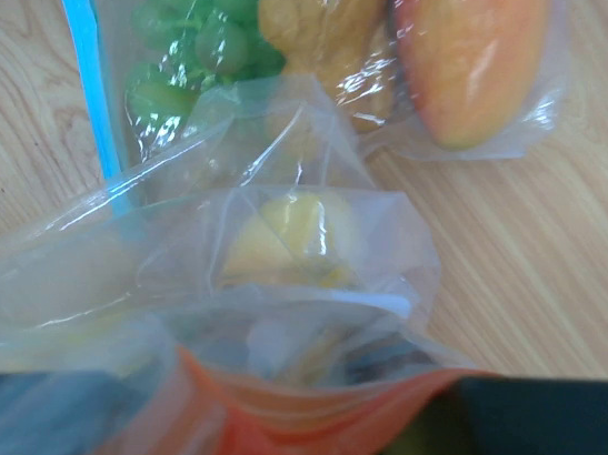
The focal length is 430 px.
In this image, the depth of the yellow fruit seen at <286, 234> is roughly 14.6 cm.
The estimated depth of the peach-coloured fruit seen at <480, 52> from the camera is 13.7 cm.
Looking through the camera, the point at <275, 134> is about 14.1 cm away.
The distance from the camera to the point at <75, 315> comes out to 17.9 cm.
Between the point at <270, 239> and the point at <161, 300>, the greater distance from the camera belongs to the point at <161, 300>.
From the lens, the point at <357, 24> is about 14.0 cm away.
